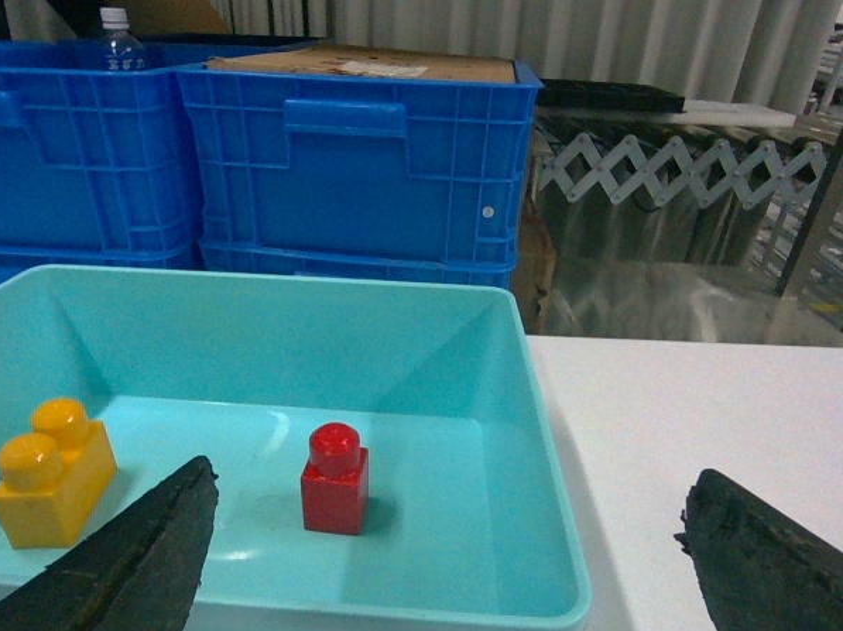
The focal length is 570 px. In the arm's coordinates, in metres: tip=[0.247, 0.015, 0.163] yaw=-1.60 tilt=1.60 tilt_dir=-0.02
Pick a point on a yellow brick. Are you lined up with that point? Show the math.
Yellow brick: at (52, 472)
Where the gripper would land if lowered straight down: below the picture
Error right in the picture ≈ -0.180 m
Error up in the picture ≈ 0.132 m
Picture right, in the arm's axes = (cos(yaw), sin(yaw)) = (cos(-1.60), sin(-1.60)) = (-0.029, -1.000)
Picture up, in the arm's axes = (-sin(yaw), cos(yaw)) = (1.000, -0.029)
Move = error right × picture right + error up × picture up = -0.180 × (-0.029, -1.000) + 0.132 × (1.000, -0.029) = (0.137, 0.176) m
New position = tip + move = (0.247, 0.015) + (0.137, 0.176) = (0.384, 0.191) m
Length of the move = √(0.137² + 0.176²) = 0.223 m
Lined up (within 0.02 m)? 0.223 ≥ 0.02, so no
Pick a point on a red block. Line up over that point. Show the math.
Red block: at (335, 479)
Where the gripper would land if lowered straight down: below the picture
Error right in the picture ≈ -0.043 m
Error up in the picture ≈ 0.143 m
Picture right, in the arm's axes = (cos(yaw), sin(yaw)) = (cos(-1.60), sin(-1.60)) = (-0.029, -1.000)
Picture up, in the arm's axes = (-sin(yaw), cos(yaw)) = (1.000, -0.029)
Move = error right × picture right + error up × picture up = -0.043 × (-0.029, -1.000) + 0.143 × (1.000, -0.029) = (0.144, 0.039) m
New position = tip + move = (0.247, 0.015) + (0.144, 0.039) = (0.391, 0.054) m
Length of the move = √(0.144² + 0.039²) = 0.149 m
Lined up before the move (within 0.02 m)? 0.149 ≥ 0.02, so no
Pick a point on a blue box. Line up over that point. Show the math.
Blue box: at (547, 466)
Where the gripper would land if lowered straight down: below the picture
Error right in the picture ≈ 0.046 m
Error up in the picture ≈ 0.093 m
Picture right, in the arm's axes = (cos(yaw), sin(yaw)) = (cos(-1.60), sin(-1.60)) = (-0.029, -1.000)
Picture up, in the arm's axes = (-sin(yaw), cos(yaw)) = (1.000, -0.029)
Move = error right × picture right + error up × picture up = 0.046 × (-0.029, -1.000) + 0.093 × (1.000, -0.029) = (0.092, -0.049) m
New position = tip + move = (0.247, 0.015) + (0.092, -0.049) = (0.339, -0.034) m
Length of the move = √(0.092² + (-0.049)²) = 0.104 m
Lined up before the move (within 0.02 m)? 0.104 ≥ 0.02, so no
